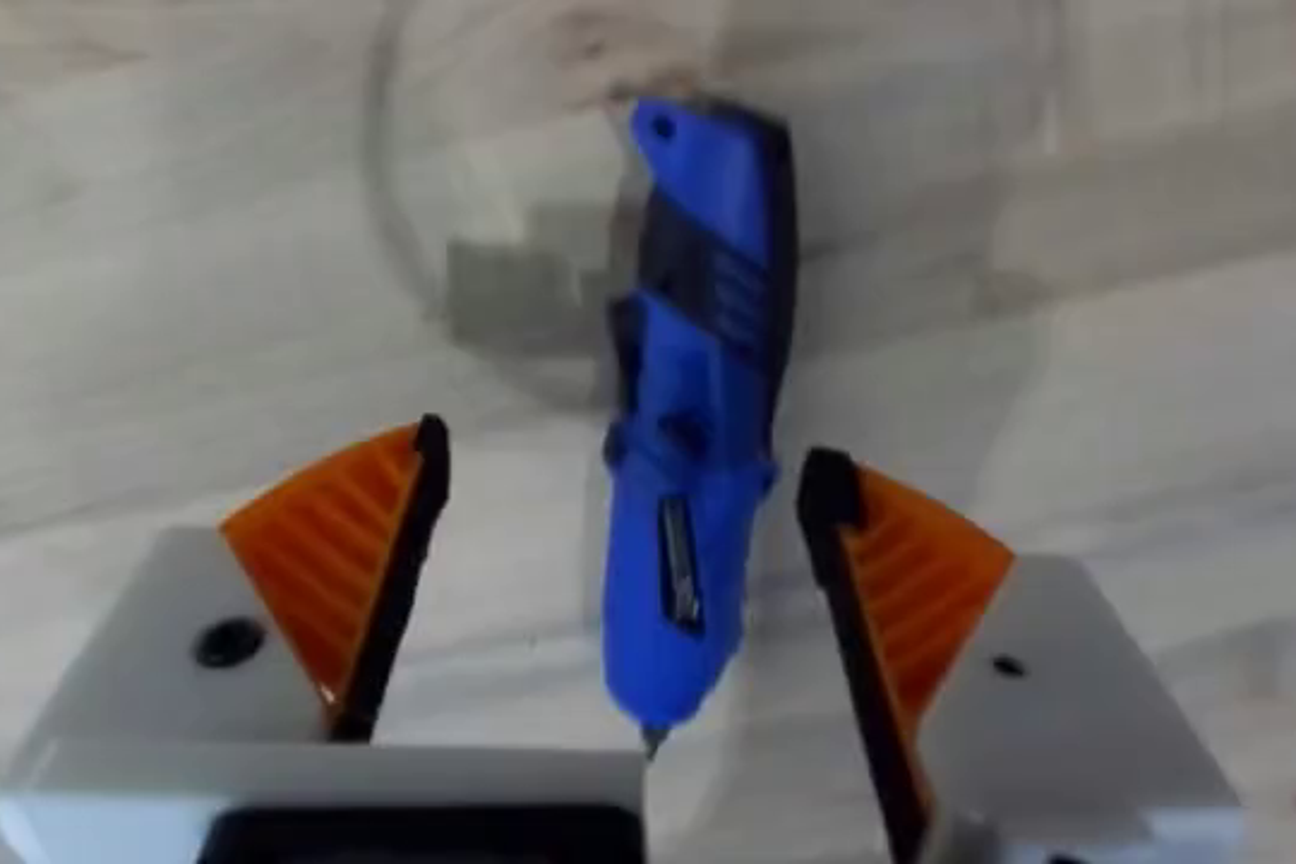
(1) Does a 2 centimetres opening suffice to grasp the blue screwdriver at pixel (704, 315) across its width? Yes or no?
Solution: no
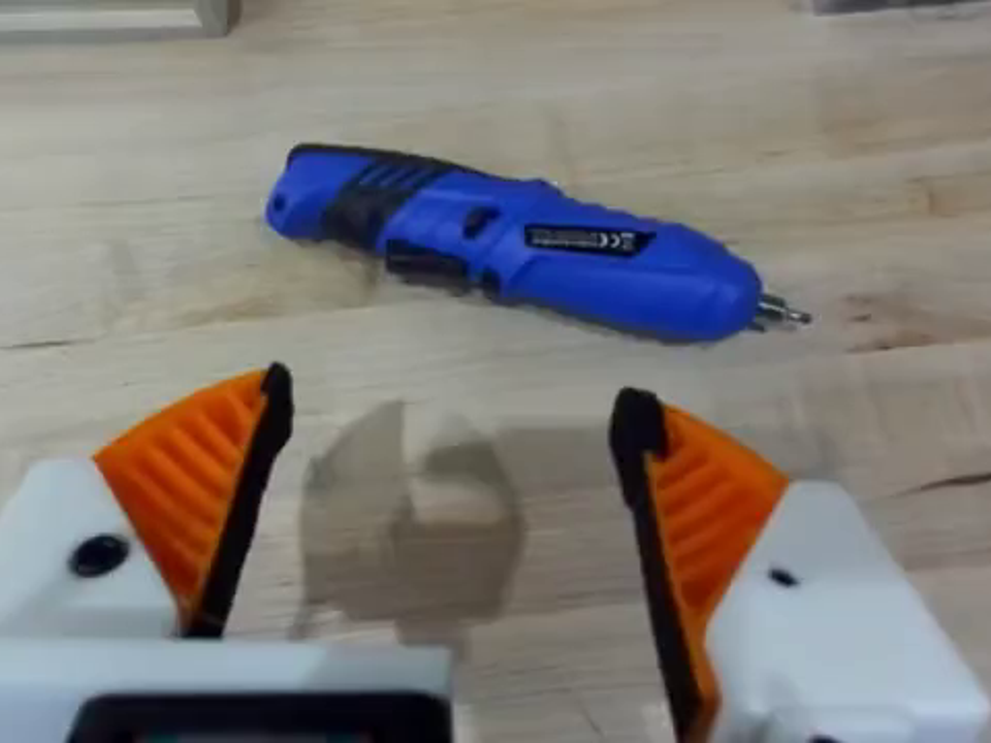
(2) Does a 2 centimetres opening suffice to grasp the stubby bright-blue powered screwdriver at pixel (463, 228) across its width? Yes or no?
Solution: no
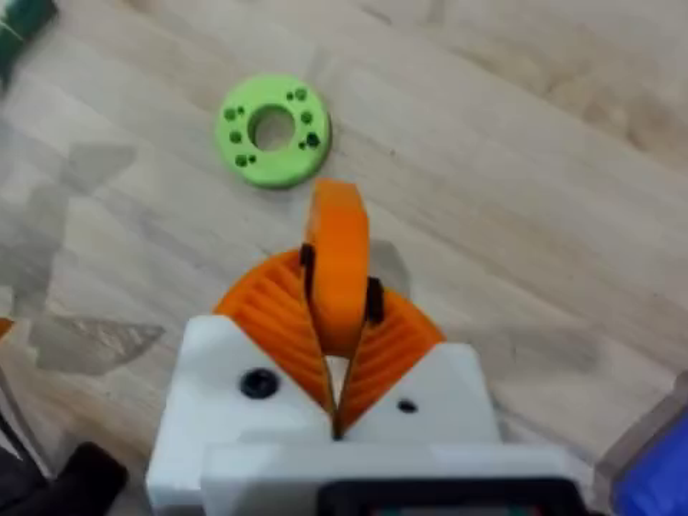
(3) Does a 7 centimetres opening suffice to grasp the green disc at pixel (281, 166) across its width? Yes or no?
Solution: no
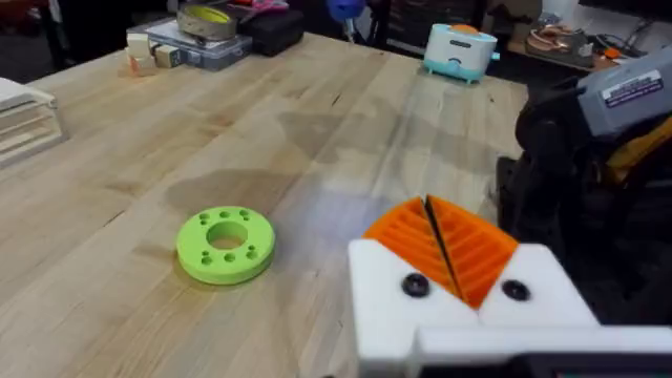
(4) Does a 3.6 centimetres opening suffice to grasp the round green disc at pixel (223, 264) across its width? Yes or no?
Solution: no
